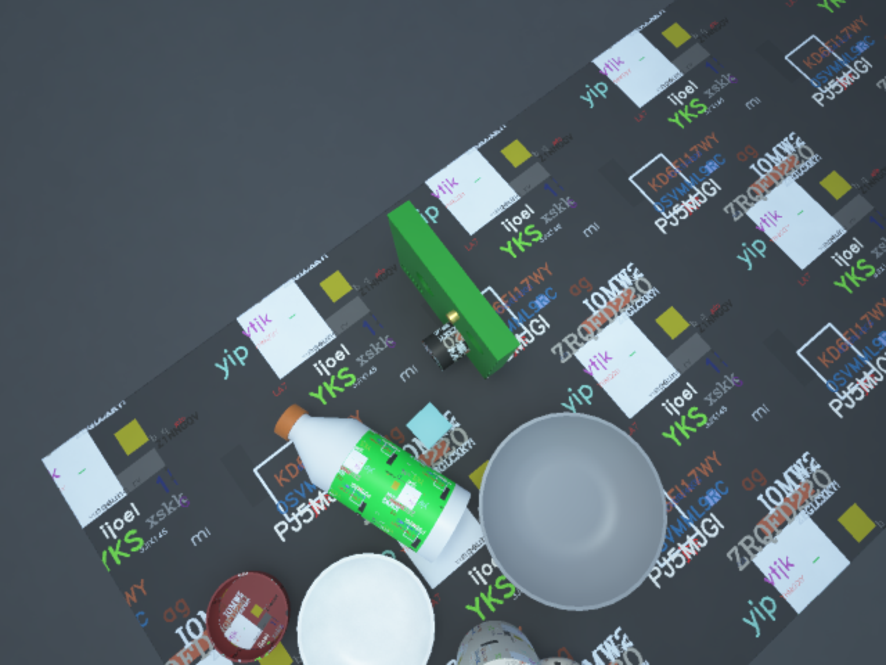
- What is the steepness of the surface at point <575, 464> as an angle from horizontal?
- approx. 1°
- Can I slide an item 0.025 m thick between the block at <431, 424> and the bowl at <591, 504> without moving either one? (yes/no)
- yes
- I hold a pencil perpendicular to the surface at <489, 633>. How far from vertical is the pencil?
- approx. 88°
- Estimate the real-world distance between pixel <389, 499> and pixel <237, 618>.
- approx. 0.182 m
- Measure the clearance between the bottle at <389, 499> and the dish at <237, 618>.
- approx. 0.087 m
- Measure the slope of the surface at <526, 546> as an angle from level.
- approx. 32°
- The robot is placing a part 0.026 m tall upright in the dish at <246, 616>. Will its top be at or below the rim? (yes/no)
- no
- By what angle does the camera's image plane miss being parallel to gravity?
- approx. 78°
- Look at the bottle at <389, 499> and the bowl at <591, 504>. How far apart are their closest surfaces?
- approx. 0.007 m
